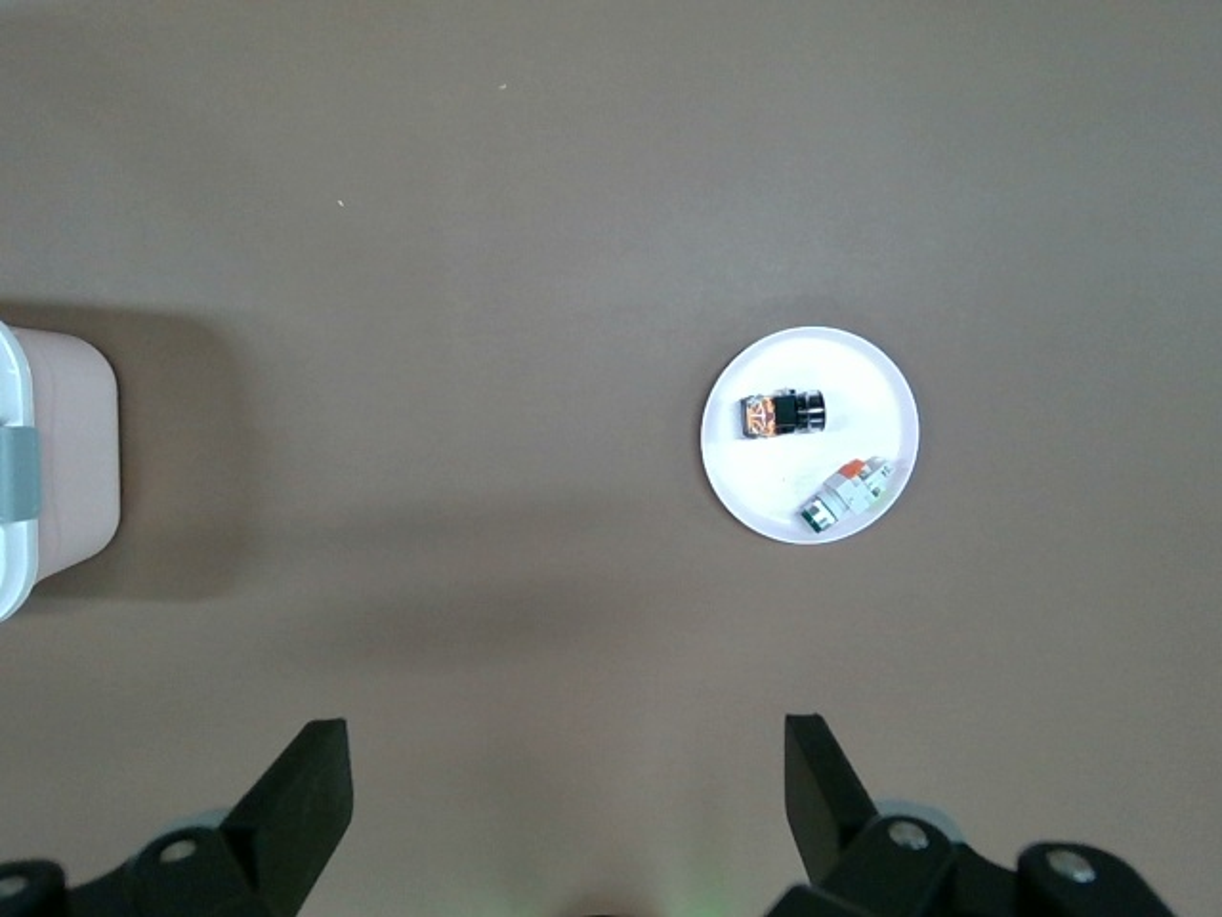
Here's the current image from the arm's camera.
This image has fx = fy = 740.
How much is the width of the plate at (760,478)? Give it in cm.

I'd estimate 18.4 centimeters.

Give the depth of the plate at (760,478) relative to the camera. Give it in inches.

It's roughly 25.3 inches from the lens.

